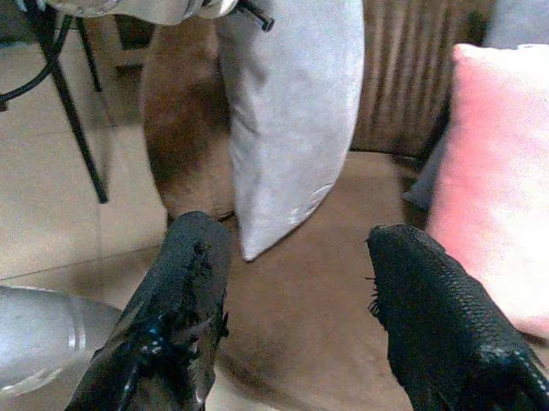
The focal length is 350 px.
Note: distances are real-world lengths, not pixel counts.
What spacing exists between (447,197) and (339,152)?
168 millimetres

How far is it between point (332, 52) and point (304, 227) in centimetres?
27.4

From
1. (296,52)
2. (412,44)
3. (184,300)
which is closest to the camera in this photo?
(184,300)

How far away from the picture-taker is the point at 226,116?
1.597 ft

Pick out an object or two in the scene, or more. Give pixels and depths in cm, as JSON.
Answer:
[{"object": "grey pillow", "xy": [292, 111], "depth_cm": 47.0}]

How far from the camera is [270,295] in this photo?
516 millimetres

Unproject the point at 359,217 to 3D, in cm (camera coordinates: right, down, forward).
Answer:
(15.1, 2.5, 61.0)

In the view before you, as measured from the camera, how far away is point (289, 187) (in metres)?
0.51

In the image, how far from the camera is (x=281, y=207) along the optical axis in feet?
1.72

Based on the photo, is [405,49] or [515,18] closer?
[515,18]

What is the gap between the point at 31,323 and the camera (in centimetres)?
32.2

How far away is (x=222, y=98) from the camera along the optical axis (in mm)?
475

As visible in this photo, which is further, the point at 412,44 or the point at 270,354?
the point at 412,44

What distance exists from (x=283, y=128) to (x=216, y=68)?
117mm

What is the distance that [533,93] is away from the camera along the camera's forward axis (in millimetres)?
427

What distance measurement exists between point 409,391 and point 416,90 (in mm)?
714

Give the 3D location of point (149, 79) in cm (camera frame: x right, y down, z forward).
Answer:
(-15.8, -15.9, 44.8)

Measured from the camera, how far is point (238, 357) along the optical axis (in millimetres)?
488
